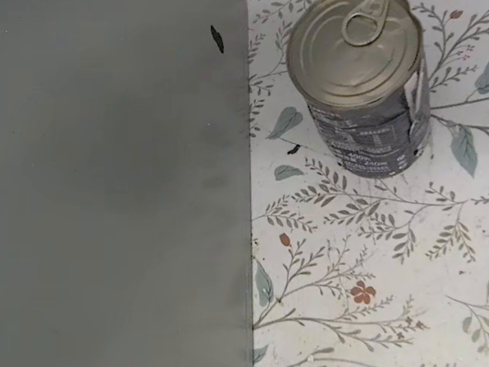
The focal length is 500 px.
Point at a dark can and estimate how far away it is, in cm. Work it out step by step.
Position in the image: (354, 46)
Endpoints: (298, 88), (426, 75)
Apparent size = √((426 - 298)² + (88 - 75)²) = 129 px
Actual size ≈ 6.8 cm
Depth = focal length · actual size / apparent size = 500 · 6.8 / 129 = 26.4 cm
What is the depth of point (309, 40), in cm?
28.9
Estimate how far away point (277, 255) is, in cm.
36.0
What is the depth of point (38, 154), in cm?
17.5
